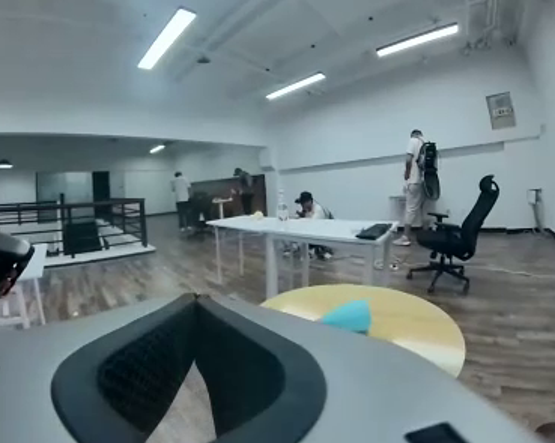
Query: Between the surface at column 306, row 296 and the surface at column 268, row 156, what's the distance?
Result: It's about 5.93 m.
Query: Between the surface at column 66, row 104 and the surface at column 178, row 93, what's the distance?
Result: It's about 2.34 m.
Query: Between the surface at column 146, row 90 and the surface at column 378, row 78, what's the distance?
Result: It's about 4.98 m.
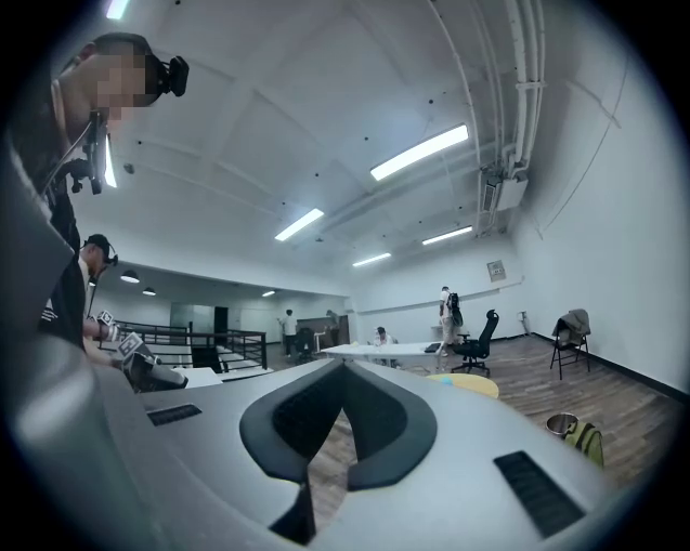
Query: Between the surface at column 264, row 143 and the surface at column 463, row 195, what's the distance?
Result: It's about 4.36 m.
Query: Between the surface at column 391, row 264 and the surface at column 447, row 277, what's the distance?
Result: It's about 2.16 m.
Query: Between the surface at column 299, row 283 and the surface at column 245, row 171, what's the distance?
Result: It's about 3.44 m.
